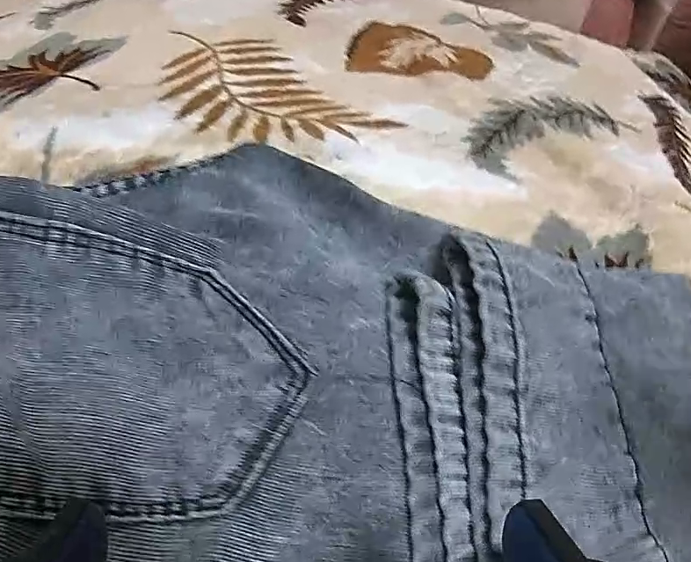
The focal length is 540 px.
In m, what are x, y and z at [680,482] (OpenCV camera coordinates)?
(0.142, 0.077, 0.183)

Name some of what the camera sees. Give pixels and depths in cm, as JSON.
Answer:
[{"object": "leaf-print blanket", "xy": [265, 78], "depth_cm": 35.1}, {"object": "pants", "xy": [161, 421], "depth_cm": 15.7}]

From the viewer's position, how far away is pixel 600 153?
0.36 metres

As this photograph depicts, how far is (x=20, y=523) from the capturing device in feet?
0.37

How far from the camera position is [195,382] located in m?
0.17

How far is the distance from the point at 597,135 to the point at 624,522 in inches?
12.40

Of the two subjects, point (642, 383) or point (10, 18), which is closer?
point (642, 383)

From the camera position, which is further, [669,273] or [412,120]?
[412,120]

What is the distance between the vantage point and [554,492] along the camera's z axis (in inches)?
6.74

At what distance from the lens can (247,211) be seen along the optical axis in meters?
0.23

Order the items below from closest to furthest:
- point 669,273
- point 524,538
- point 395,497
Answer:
point 524,538
point 395,497
point 669,273

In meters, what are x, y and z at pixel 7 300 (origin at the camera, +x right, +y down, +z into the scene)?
(-0.113, 0.003, 0.156)

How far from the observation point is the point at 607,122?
426 millimetres

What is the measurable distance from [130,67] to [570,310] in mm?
313

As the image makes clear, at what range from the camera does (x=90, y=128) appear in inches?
10.79

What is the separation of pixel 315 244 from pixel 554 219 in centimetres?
15.6

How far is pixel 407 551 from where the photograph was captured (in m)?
0.15

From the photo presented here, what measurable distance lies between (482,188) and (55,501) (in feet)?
0.88
